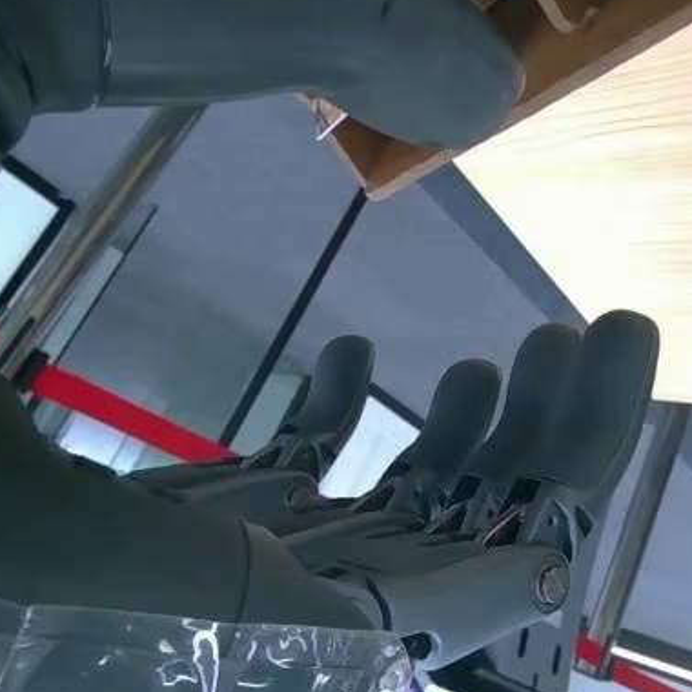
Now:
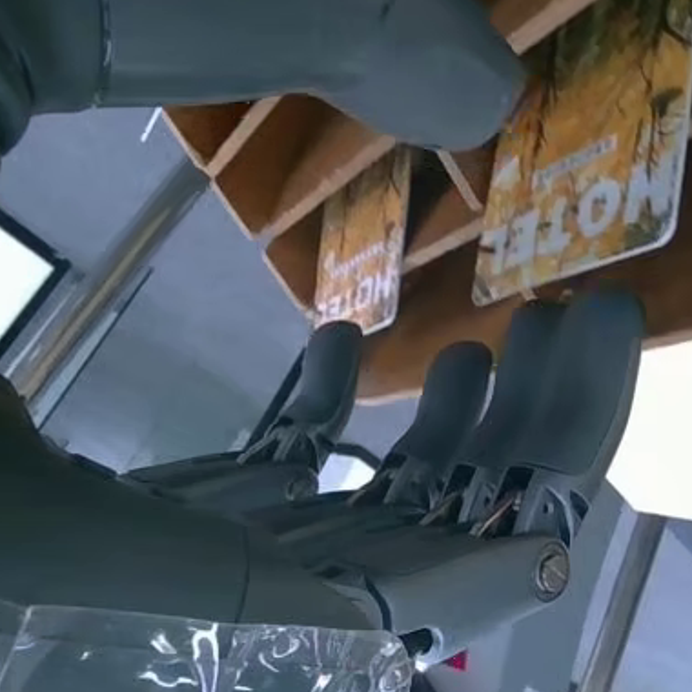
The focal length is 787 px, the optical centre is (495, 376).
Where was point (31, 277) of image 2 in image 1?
[37, 220]
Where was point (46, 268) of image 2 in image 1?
[51, 209]
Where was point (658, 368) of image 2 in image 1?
[678, 231]
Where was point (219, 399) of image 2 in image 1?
[230, 342]
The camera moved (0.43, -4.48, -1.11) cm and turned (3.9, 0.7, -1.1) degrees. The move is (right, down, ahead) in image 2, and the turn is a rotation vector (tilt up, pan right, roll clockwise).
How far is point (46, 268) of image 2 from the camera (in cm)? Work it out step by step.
Match in image 1: (51, 209)
Lens distortion: small
With the camera's turn undone = (51, 209) rotated by (-3.9, -0.7, 1.1) degrees = (47, 255)
Disparity in y = 255 - 268 = -13 px
Pixels from centre = 255 - 376 = -121 px
Depth = (focal length * move down - pixels from centre * move ahead) / disparity = (787 * (-4.48) - (-121) * (-1.11)) / (-13) = (-3525.76 - 134.31) / (-13) = -3660.07 / (-13) = 281.5 cm
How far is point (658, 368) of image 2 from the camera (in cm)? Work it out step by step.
Match in image 1: (678, 231)
Lens distortion: small
With the camera's turn undone = (678, 231) rotated by (-3.9, -0.7, 1.1) degrees = (668, 289)
Disparity in y = 289 - 368 = -79 px
Pixels from centre = 289 - 376 = -87 px
Depth = (focal length * move down - pixels from centre * move ahead) / disparity = (787 * (-4.48) - (-87) * (-1.11)) / (-79) = (-3525.76 - 96.57) / (-79) = -3622.33 / (-79) = 45.9 cm
